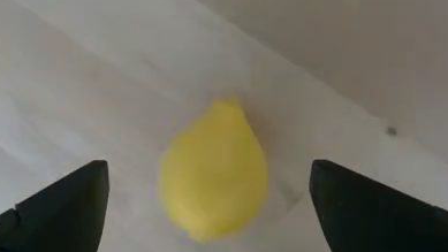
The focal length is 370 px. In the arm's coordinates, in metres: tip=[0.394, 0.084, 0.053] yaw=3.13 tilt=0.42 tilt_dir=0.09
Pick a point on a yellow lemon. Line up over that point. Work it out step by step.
Yellow lemon: at (213, 171)
Where the gripper would land: (244, 133)
Error right in the picture ≈ -0.007 m
Error up in the picture ≈ -0.010 m
Picture right, in the arm's axes = (cos(yaw), sin(yaw)) = (cos(3.13), sin(3.13)) = (-1.000, 0.012)
Picture up, in the arm's axes = (-sin(yaw), cos(yaw)) = (-0.012, -1.000)
Move = error right × picture right + error up × picture up = -0.007 × (-1.000, 0.012) + (-0.010) × (-0.012, -1.000) = (0.007, 0.010) m
New position = tip + move = (0.394, 0.084) + (0.007, 0.010) = (0.401, 0.094) m
Length of the move = √(0.007² + 0.010²) = 0.012 m
Lined up already (within 0.02 m)? 0.012 < 0.02, so yes
